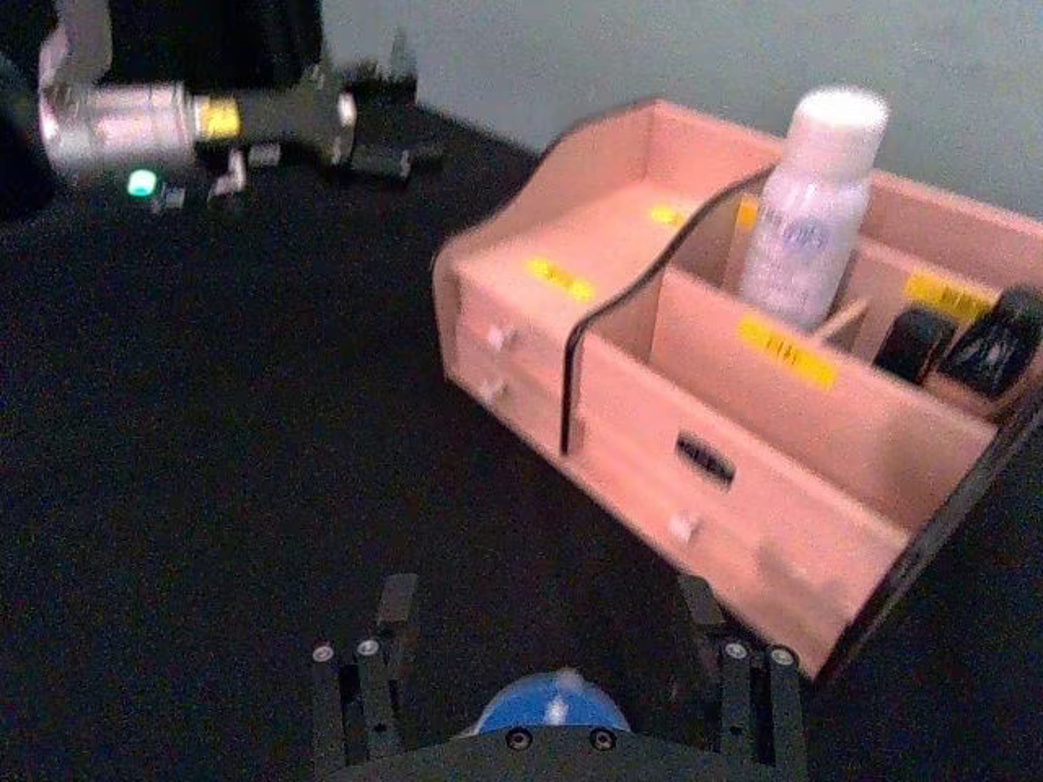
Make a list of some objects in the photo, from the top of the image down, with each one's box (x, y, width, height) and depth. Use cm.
- white bottle: [740, 86, 148, 243]; 26.8 cm
- pink wooden desk organizer: [433, 103, 610, 573]; 31.3 cm
- blue round object: [474, 670, 157, 63]; 21.8 cm

